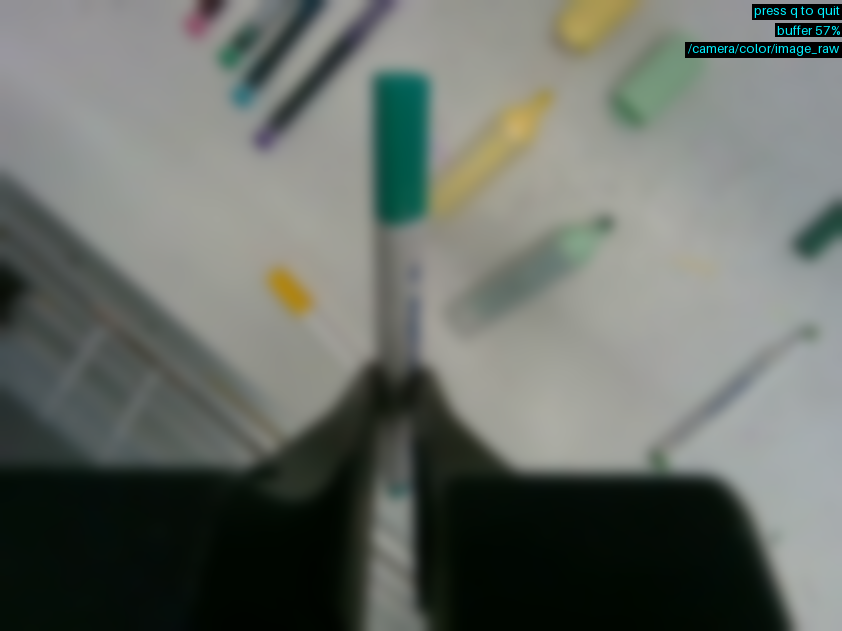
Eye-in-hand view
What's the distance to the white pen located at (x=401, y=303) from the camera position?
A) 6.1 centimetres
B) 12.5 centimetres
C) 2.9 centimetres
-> B) 12.5 centimetres
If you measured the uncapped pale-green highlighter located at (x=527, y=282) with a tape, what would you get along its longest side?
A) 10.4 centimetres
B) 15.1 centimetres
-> A) 10.4 centimetres
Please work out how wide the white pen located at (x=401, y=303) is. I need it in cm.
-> 1.2 centimetres
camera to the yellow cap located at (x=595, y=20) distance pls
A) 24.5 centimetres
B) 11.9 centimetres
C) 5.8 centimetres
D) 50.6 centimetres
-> A) 24.5 centimetres
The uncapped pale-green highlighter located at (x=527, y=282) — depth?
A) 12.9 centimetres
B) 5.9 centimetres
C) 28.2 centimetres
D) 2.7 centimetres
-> C) 28.2 centimetres
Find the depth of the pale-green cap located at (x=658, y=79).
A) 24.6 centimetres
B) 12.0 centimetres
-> A) 24.6 centimetres
